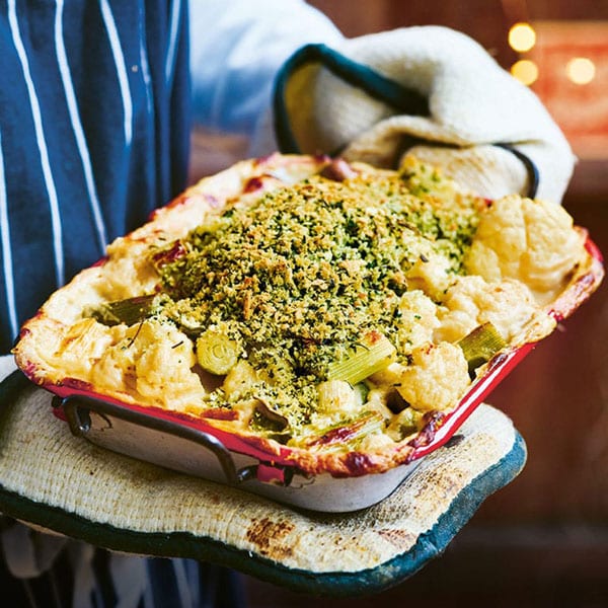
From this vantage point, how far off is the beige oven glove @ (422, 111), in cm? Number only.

80.5

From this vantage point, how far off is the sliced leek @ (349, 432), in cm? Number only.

55.7

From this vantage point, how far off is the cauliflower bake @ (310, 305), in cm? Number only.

60.5

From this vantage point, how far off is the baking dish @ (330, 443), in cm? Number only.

55.2

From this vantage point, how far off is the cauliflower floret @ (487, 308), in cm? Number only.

62.6

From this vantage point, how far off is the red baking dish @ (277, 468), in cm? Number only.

54.3

